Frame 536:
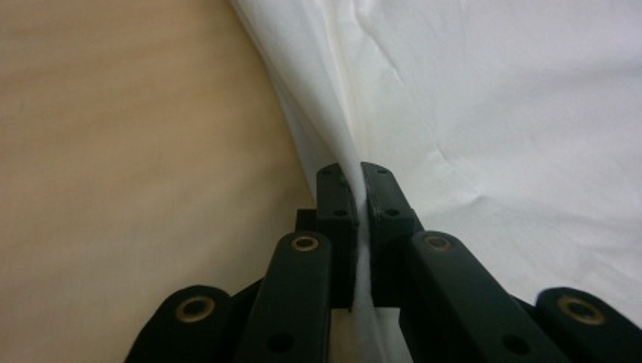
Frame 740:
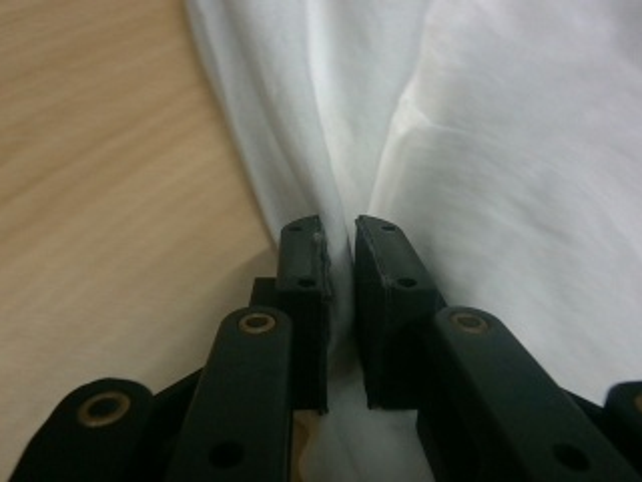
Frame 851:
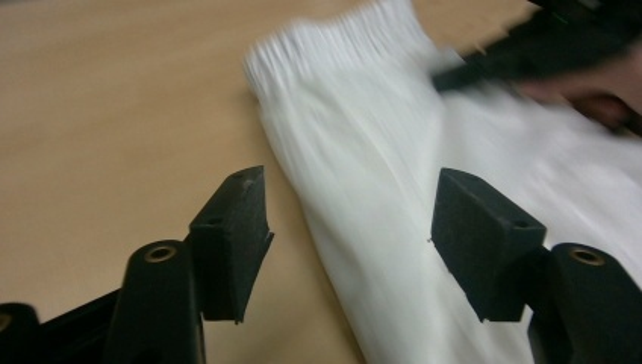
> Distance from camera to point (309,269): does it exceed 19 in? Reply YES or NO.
NO
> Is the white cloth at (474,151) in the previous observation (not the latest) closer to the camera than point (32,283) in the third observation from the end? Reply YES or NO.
NO
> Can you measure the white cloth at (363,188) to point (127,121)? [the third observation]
7.0 in
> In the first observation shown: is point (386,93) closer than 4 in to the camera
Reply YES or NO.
NO
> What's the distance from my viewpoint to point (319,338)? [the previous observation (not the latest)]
3.1 in
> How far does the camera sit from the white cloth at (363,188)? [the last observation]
8.9 in
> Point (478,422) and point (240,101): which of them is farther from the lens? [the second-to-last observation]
point (240,101)
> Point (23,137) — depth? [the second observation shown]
5.1 in
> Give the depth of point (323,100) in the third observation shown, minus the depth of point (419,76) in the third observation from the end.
4.4 in
